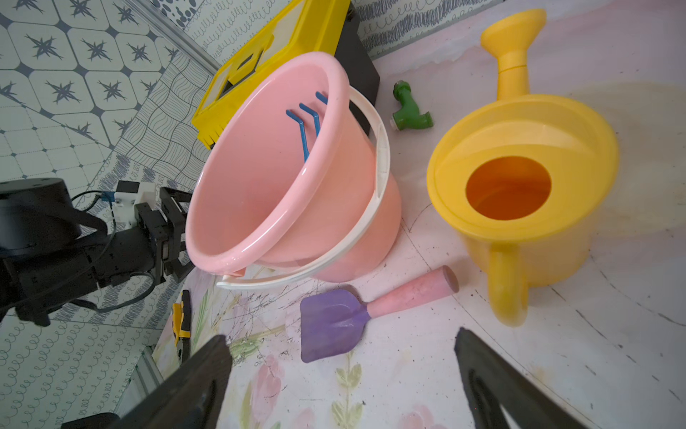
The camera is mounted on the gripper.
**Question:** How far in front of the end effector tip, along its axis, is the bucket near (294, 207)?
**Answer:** To be level with the bucket near (294, 207), the gripper must still advance 3.1 in.

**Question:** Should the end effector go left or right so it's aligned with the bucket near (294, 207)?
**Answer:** In this image, the bucket near (294, 207) sits on the gripper's left.

